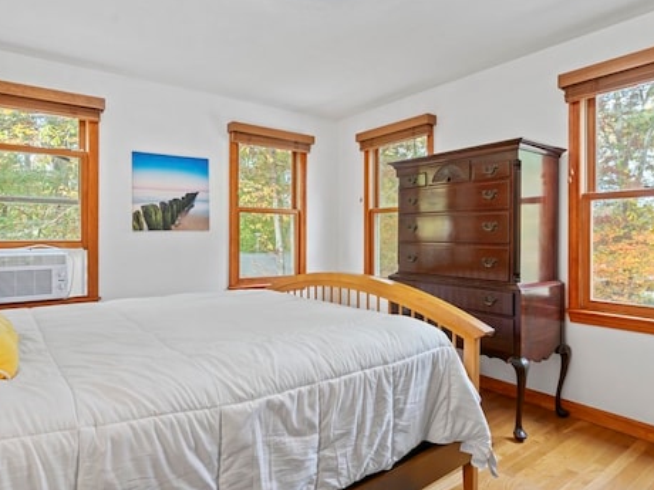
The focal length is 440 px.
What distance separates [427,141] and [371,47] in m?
1.15

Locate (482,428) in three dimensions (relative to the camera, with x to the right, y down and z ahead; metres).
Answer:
(0.61, 0.72, 1.74)

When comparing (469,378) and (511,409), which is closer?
(469,378)

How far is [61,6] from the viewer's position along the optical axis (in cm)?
239

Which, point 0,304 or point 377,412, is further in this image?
point 0,304

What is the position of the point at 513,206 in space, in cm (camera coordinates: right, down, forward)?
(110, -23, 260)

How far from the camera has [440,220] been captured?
3046 millimetres

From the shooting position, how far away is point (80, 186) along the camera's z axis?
3357mm

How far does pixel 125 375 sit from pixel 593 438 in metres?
2.61

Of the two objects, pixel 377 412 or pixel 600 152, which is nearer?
pixel 377 412

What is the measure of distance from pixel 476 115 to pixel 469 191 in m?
0.94

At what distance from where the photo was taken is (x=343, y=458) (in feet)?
4.68

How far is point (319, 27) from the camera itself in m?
2.65

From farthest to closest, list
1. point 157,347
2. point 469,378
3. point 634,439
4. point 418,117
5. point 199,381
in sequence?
point 418,117 > point 634,439 > point 469,378 > point 157,347 > point 199,381

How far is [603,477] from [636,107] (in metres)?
2.10

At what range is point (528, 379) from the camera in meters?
3.15

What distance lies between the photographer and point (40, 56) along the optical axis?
306 cm

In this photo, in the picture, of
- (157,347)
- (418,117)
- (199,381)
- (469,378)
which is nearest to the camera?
(199,381)

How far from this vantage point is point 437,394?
1.75 m

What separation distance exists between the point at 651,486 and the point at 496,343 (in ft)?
3.02

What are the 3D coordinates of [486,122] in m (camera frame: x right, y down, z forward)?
(1.23, -0.95, 3.39)

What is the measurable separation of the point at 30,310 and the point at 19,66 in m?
1.91

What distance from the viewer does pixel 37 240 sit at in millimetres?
3191
